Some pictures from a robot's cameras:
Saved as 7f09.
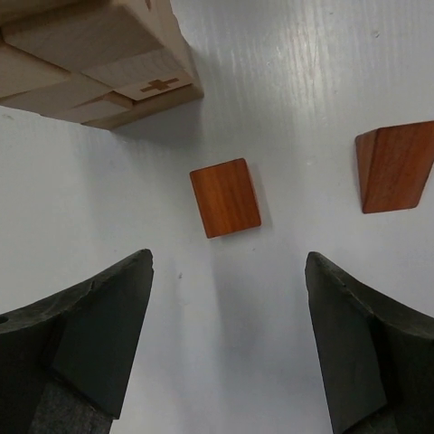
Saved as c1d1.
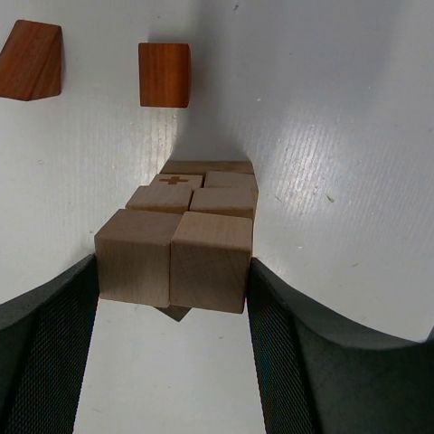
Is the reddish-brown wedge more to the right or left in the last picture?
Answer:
left
